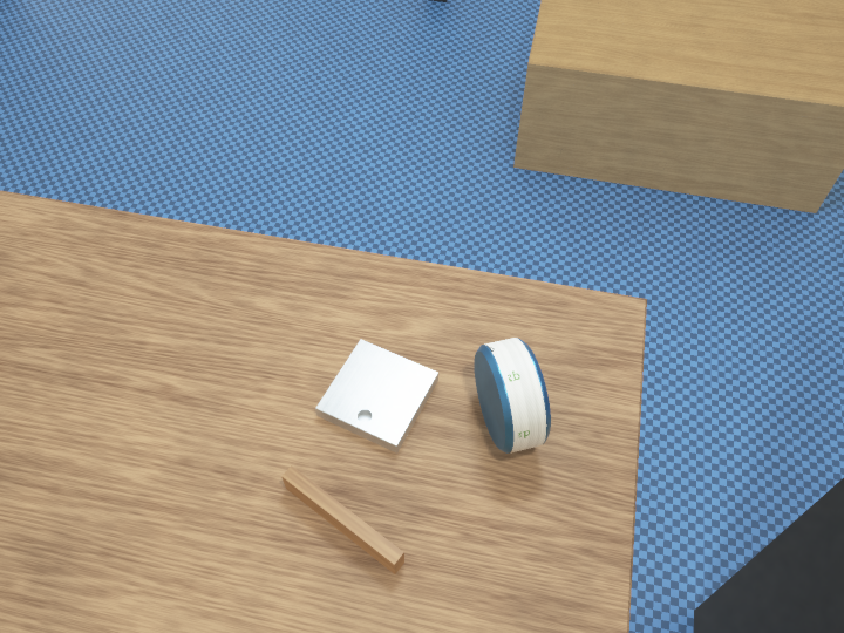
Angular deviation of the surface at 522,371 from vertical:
84 deg
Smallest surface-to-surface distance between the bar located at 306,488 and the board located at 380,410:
5 centimetres
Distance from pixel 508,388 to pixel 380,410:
12 centimetres
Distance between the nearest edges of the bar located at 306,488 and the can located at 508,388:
11 centimetres
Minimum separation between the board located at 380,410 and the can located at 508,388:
3 centimetres
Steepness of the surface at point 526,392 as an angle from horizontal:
28 deg
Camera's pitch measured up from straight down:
35 deg
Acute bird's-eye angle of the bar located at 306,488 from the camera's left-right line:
38 deg
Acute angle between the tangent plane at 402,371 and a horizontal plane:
0 deg
